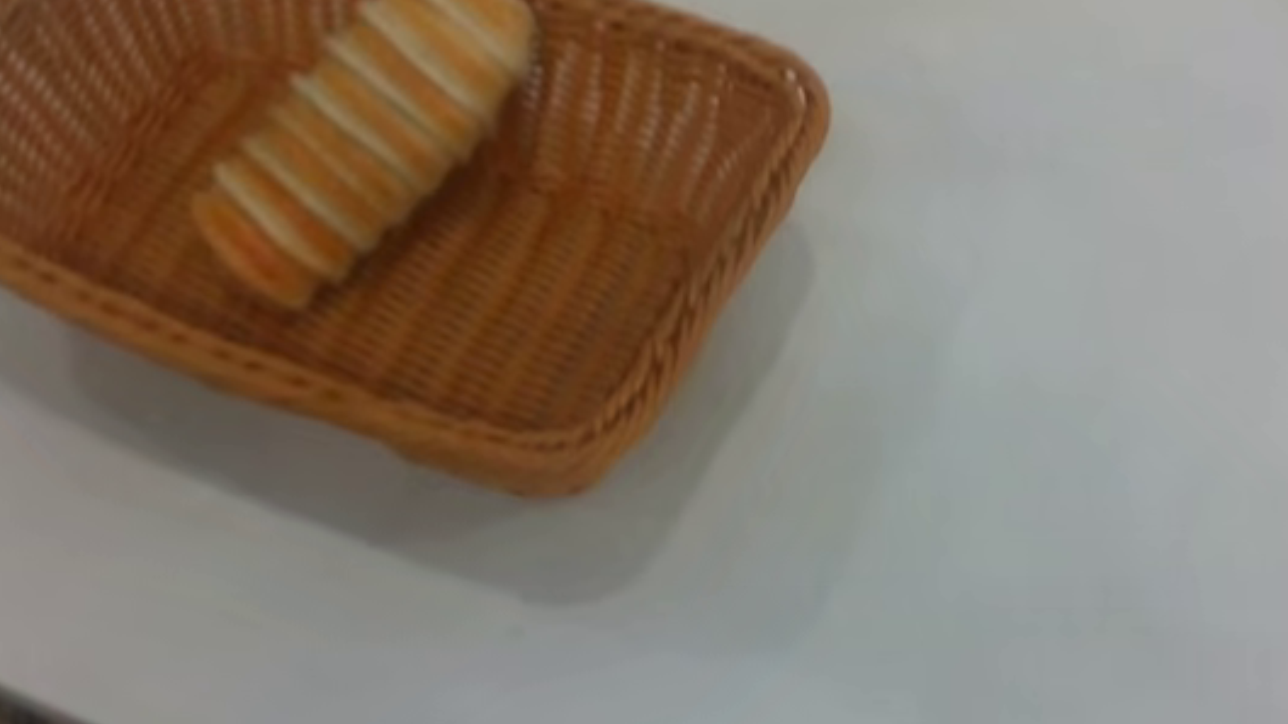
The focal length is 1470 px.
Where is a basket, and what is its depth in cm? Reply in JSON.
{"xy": [633, 370], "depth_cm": 44.4}
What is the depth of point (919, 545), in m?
0.524
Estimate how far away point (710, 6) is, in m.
0.655
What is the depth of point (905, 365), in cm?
56.2
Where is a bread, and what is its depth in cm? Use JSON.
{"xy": [363, 127], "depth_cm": 52.4}
